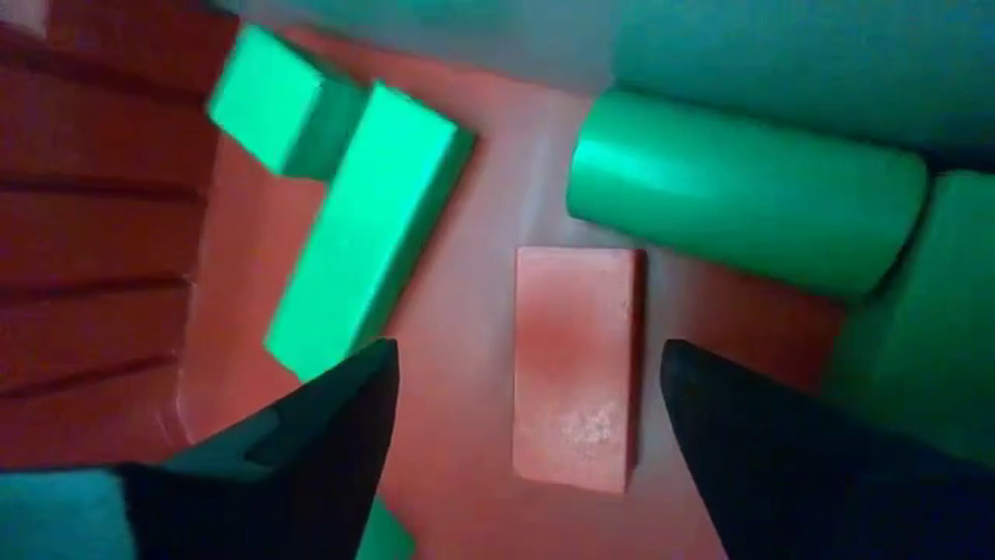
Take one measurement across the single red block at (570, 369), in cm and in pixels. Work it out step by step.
Real size ~ 3.1 cm
Edges: (515, 368), (641, 371)
Size in pixels = sqrt((641 - 515)**2 + (371 - 368)**2) = 126 px
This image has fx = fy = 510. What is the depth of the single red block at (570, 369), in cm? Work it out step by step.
Depth = focal length * real size / size in pixels = 510 * 3.1 / 126 = 12.5 cm
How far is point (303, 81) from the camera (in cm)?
14.1
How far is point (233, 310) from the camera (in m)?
0.182
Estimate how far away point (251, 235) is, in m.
0.177
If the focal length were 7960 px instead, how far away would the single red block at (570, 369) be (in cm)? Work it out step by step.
Depth = focal length * real size / size in pixels = 7960 * 3.1 / 126 = 195.8 cm
